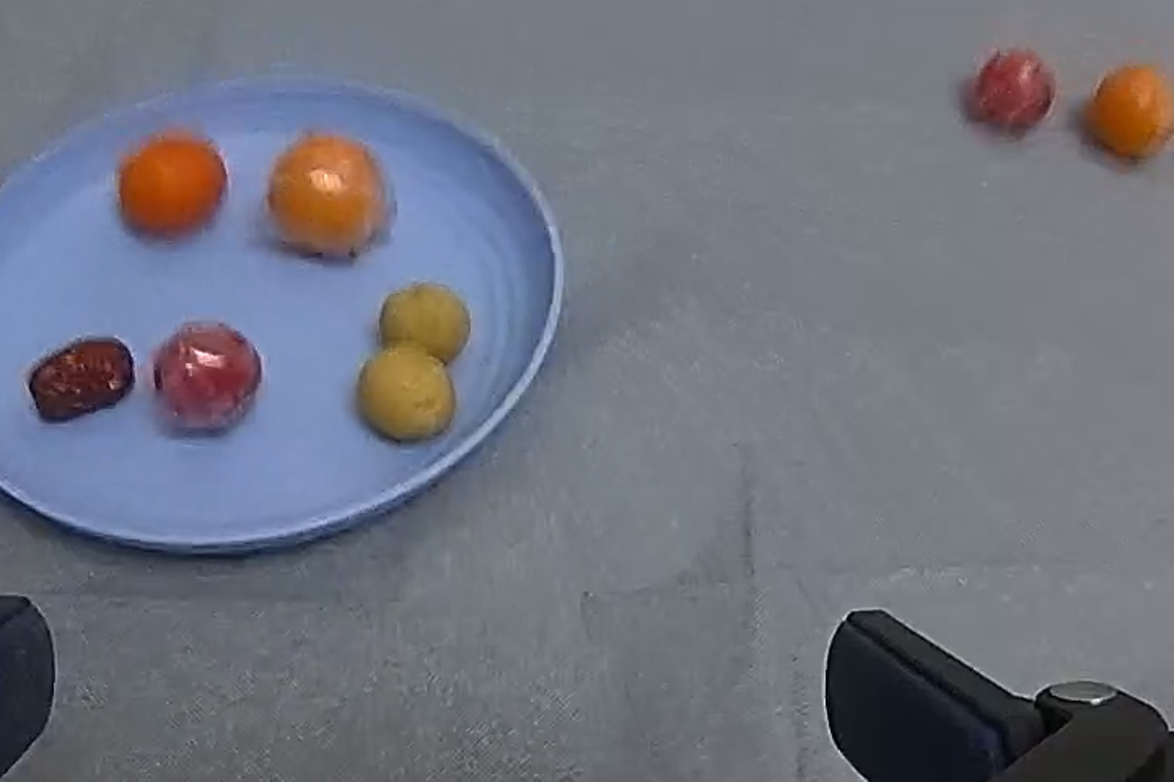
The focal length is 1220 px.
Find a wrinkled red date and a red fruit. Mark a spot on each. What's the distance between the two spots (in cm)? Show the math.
Wrinkled red date: at (77, 378), depth: about 35.7 cm
Red fruit: at (204, 372), depth: about 34.5 cm
Offset across the image: about 4.2 cm
Depth offset = 35.7 - 34.5 = 1.2 cm
Total distance = sqrt(offset across the image^2 + depth offset^2) = sqrt(4.2^2 + 1.2^2) = 4.4 cm
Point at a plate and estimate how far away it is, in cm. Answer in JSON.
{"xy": [41, 269], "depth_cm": 40.2}
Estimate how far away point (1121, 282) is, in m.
0.373
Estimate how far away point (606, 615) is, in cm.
30.9
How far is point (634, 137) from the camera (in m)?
0.443
